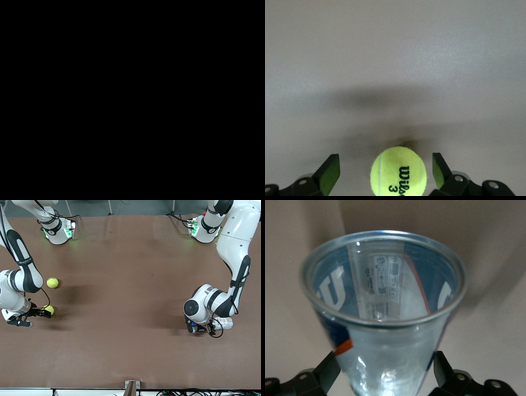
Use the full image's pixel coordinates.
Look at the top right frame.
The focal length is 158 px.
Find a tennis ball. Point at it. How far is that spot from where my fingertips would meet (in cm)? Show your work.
Where the fingertips would meet: pixel (385, 156), depth ≈ 16.4 cm
Tennis ball: pixel (398, 171), depth ≈ 16.4 cm
Forward = object depth − fingertip depth = 16.4 − 16.4 = 0.0 cm
Right of the fingertips ≈ 1.3 cm
Down from the fingertips ≈ 1.6 cm
Straight-line distance = √(forward² + right² + down²) = √(0.0² + 1.3² + 1.6²) = 2.1 cm
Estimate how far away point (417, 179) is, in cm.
16.5
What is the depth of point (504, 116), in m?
0.202
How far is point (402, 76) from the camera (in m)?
0.205
